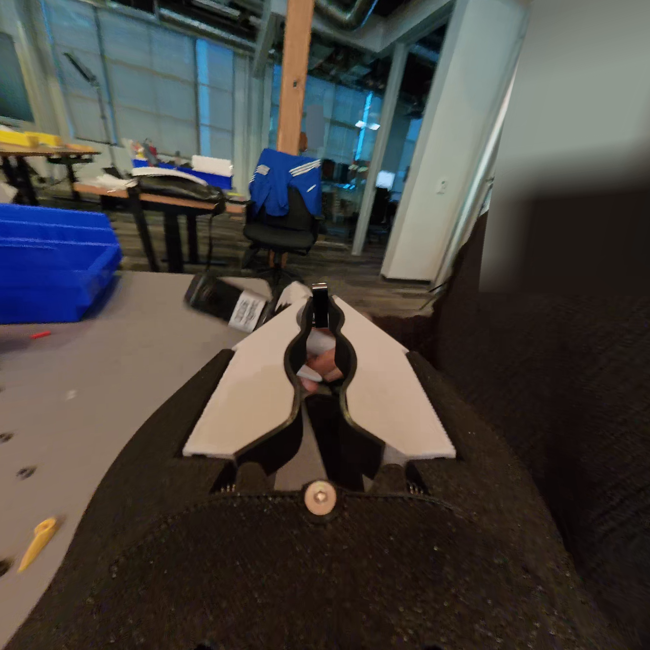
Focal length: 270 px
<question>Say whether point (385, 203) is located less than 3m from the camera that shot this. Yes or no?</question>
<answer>no</answer>
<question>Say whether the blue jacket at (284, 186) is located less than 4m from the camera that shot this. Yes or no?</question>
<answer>yes</answer>
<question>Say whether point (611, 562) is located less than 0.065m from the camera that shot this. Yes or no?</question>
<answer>no</answer>
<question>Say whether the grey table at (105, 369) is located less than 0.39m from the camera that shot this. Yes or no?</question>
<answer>yes</answer>
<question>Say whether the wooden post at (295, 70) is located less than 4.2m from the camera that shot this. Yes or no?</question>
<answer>yes</answer>
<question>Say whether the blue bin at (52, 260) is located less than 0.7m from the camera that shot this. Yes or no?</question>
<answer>yes</answer>
